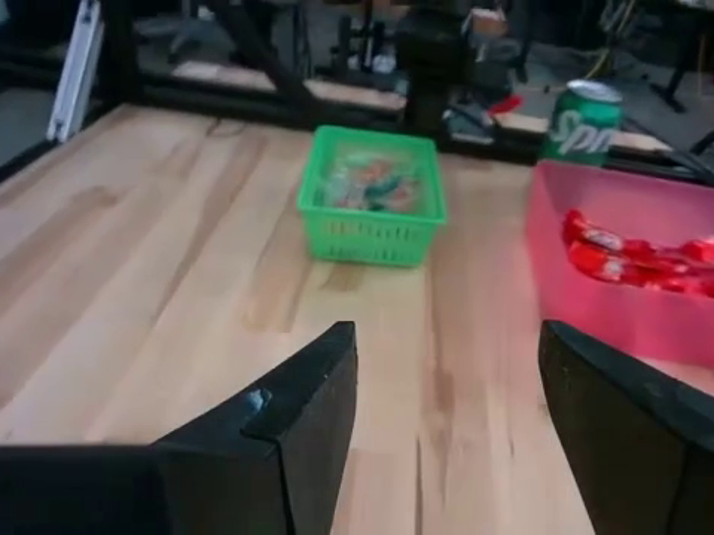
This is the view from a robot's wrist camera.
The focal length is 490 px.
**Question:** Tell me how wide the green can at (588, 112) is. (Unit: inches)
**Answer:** 2.4 inches

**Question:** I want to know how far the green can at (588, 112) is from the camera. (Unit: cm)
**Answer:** 45.6 centimetres

